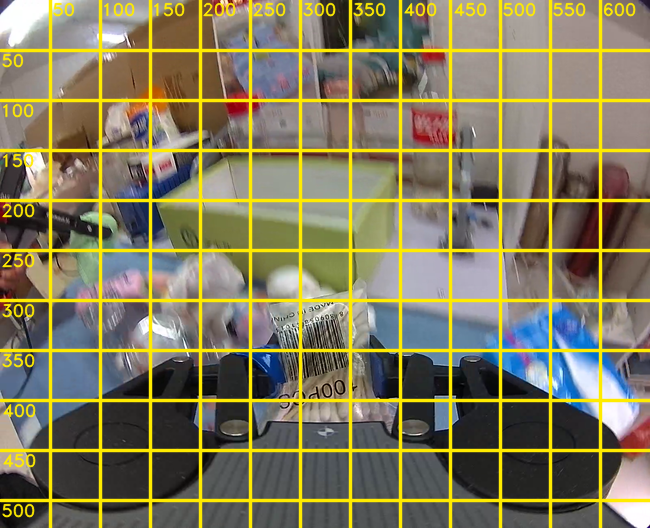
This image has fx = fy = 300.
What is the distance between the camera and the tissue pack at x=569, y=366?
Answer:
I'd estimate 16.6 centimeters.
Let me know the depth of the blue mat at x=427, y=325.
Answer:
Estimated at 29.4 centimeters.
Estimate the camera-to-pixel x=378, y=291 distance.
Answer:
Approximately 32.8 centimeters.
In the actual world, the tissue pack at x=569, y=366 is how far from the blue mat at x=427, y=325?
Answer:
Estimated: 15.3 centimeters.
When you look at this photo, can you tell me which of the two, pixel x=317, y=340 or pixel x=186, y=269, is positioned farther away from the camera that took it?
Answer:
Pixel x=186, y=269 is further away.
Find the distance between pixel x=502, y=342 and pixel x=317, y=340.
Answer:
They're about 17.0 centimeters apart.
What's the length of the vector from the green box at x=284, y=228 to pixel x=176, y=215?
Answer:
Straight line: 17.1 centimeters.
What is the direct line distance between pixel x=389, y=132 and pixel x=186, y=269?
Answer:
I get 41.6 centimeters.
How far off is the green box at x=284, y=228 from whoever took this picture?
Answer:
The camera is 28.9 centimeters from the green box at x=284, y=228.
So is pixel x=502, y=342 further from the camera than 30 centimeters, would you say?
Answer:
Nope.
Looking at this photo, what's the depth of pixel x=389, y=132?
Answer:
I'd estimate 49.5 centimeters.
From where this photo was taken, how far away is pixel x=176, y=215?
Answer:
The camera is 35.7 centimeters from pixel x=176, y=215.
